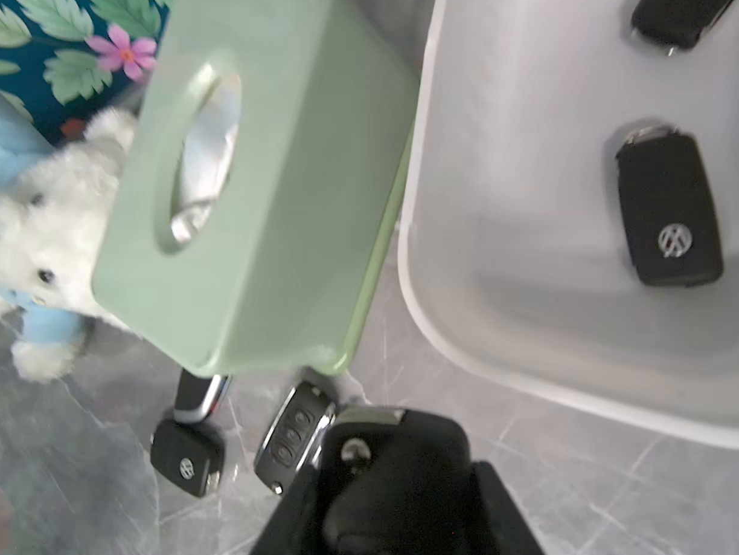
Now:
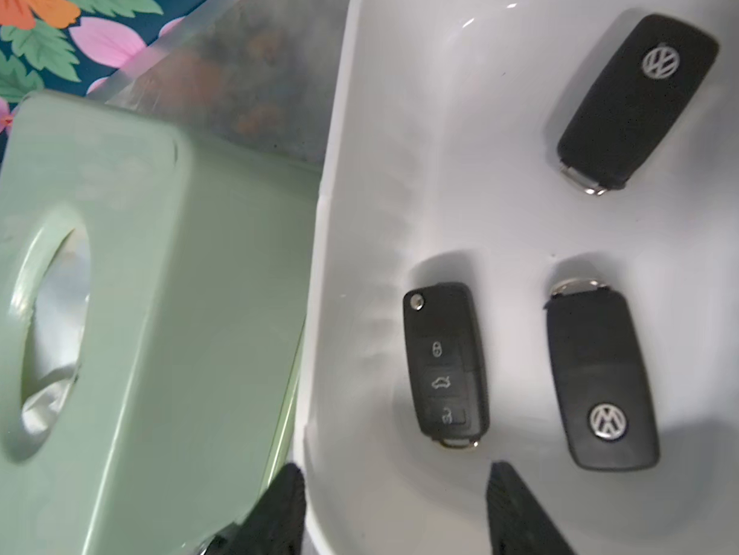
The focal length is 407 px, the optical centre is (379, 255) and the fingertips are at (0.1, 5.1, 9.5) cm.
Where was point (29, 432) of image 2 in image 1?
[177, 239]
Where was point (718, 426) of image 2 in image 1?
out of view
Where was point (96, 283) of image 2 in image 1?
[245, 107]
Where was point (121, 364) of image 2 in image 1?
[266, 165]
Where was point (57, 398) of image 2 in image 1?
[199, 217]
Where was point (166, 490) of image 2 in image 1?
[285, 292]
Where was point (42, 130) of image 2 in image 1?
out of view
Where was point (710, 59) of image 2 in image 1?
out of view
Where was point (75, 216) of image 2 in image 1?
[230, 56]
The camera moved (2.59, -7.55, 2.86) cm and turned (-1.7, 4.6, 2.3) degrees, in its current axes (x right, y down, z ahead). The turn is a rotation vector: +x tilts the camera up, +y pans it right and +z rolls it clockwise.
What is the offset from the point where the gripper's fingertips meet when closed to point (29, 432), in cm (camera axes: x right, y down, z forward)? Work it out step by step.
Match in image 1: (177, 239)
Lens distortion: small
Without the rotation = (177, 239) rotated by (1.7, -4.6, -2.3) degrees = (133, 235)
Parallax in y = 235 − 432 = -197 px
Pixels from centre = 235 − 255 = -20 px
Depth = (focal length × move down − pixels from centre × move ahead) / parallax = (407 × (-7.55) − (-20) × 2.86) / (-197) = (-3072.85 − (-57.2)) / (-197) = -3015.65 / (-197) = 15.3 cm
Right of the camera ≈ -13.3 cm
Down from the camera ≈ 6.2 cm
Offset = (right, down, depth) − fingertips = (-13.3, 6.2, 15.3) − (0.1, 5.1, 9.5) = (-13.4, 1.1, 5.8) cm
Would the fingertips close on that exact spot? no
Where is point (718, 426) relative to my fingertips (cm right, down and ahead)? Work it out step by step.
Match in image 1: out of view, so can't triangulate
Depth ≈ 15.8 cm
Right of the camera ≈ 13.1 cm
Down from the camera ≈ 6.2 cm
Offset = (right, down, depth) − fingertips = (13.1, 6.2, 15.8) − (0.1, 5.1, 9.5) = (13.0, 1.1, 6.3) cm
Would the fingertips close on that exact spot? no
